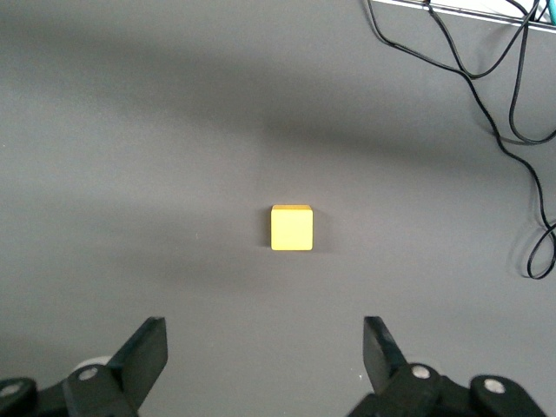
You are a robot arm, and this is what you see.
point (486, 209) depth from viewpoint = 17.9 in.
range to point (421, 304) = 18.5 in.
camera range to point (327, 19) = 16.9 in.
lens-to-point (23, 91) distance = 17.4 in.
